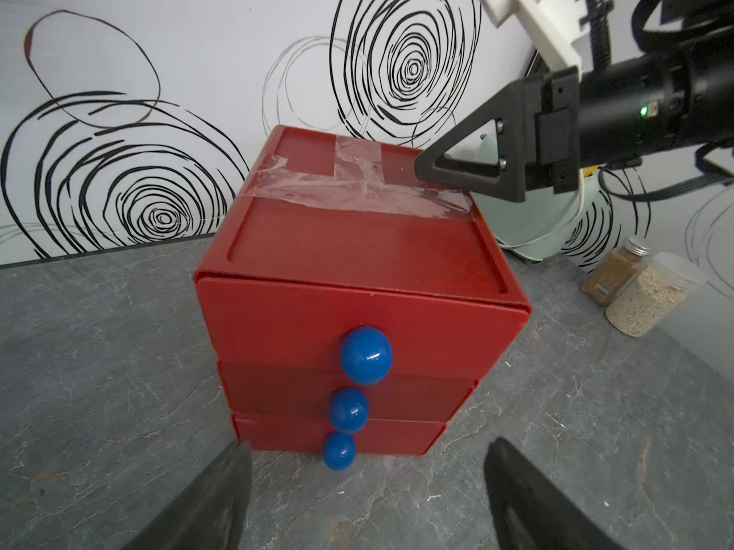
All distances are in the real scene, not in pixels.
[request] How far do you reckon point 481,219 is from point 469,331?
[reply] about 94 millimeters
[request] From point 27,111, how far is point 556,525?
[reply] about 584 millimeters
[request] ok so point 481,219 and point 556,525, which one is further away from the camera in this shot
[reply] point 481,219
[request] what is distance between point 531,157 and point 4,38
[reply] about 533 millimeters
